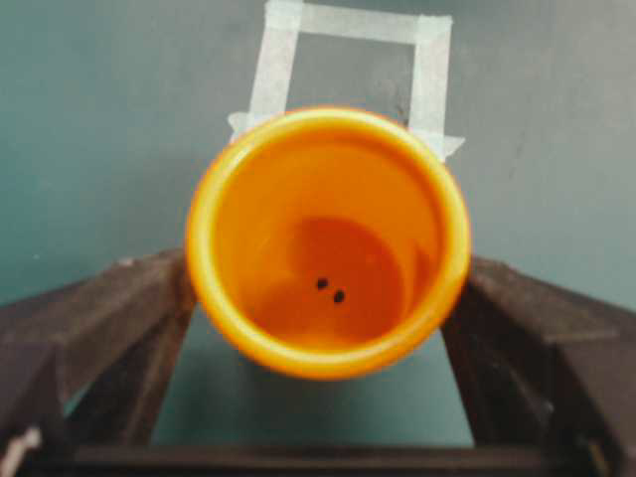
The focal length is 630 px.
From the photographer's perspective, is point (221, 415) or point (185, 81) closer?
point (221, 415)

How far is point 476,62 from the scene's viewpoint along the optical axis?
21.0 centimetres

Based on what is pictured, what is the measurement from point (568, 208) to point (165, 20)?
145 millimetres

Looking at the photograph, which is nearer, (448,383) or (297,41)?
(448,383)

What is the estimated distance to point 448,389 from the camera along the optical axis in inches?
6.63

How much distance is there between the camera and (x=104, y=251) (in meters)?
0.183

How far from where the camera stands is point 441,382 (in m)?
0.169

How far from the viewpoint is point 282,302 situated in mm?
165

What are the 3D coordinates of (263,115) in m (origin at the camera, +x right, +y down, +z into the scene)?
(-0.014, -0.038, 0.201)

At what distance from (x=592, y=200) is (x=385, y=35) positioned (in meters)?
0.086

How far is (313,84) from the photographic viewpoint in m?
0.206

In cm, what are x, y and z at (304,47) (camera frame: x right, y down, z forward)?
(-0.1, -6.2, 21.1)

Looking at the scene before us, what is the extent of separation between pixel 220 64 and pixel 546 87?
0.107 meters

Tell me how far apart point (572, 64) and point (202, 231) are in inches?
5.81

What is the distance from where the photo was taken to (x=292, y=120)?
0.444 ft

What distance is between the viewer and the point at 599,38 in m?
0.214

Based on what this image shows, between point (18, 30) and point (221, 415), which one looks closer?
point (221, 415)
